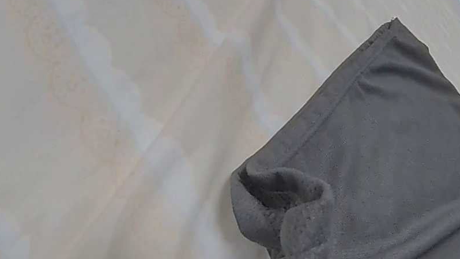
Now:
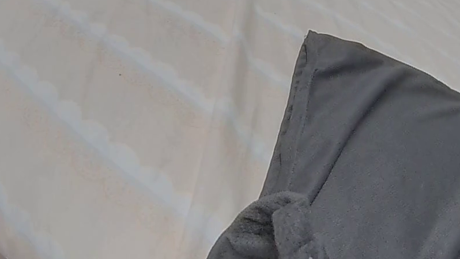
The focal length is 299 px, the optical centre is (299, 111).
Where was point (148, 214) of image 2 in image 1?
[96, 128]
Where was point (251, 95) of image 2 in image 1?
[268, 46]
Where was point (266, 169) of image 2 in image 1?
[261, 132]
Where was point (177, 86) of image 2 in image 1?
[190, 2]
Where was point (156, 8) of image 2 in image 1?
out of view
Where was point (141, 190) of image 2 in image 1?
[99, 95]
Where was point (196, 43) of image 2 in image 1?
out of view
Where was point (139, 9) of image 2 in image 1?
out of view
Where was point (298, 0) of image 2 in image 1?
out of view
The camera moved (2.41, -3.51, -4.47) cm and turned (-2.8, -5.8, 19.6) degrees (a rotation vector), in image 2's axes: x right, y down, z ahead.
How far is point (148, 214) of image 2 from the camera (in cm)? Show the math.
In image 1: (96, 128)
Lens distortion: too large to triangulate
Depth by eye ≈ 16.9 cm
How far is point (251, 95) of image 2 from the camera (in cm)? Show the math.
In image 1: (268, 46)
Lens distortion: small
Without the rotation = (268, 46) rotated by (2.8, 5.8, -19.6) degrees = (275, 41)
Shift in y = 41 - 95 = -54 px
Pixels from centre = 41 - 111 = -70 px
Depth = (focal length · move down - pixels from centre · move ahead) / shift = (299 · (-3.51) - (-70) · (-4.47)) / (-54) = (-1049.49 - 312.9) / (-54) = -1362.39 / (-54) = 25.2 cm
